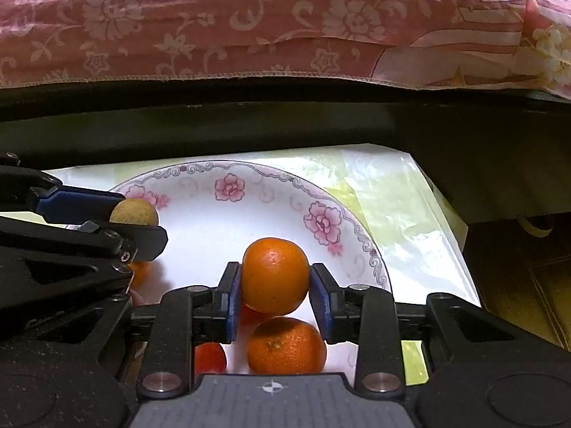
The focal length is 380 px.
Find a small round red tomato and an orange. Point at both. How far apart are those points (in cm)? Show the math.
Small round red tomato: at (209, 355), depth: about 14.9 cm
Orange: at (276, 266), depth: about 13.3 cm
Offset in the image plane: about 5.3 cm
Depth offset = 14.9 - 13.3 = 1.6 cm
Total distance = sqrt(offset in the image plane^2 + depth offset^2) = sqrt(5.3^2 + 1.6^2) = 5.5 cm
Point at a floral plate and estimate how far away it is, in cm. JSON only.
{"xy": [215, 207], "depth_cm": 23.0}
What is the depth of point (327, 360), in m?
0.159
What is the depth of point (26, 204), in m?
0.145
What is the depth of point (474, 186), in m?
0.330
